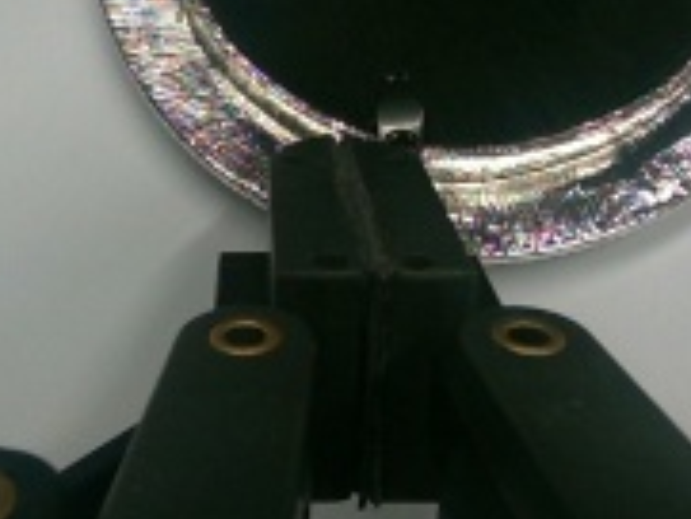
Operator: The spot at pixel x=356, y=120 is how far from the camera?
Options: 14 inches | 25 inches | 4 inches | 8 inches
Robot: 4 inches
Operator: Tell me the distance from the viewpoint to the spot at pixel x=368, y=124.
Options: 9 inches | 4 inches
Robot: 4 inches
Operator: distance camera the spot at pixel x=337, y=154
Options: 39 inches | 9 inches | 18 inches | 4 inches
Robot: 4 inches
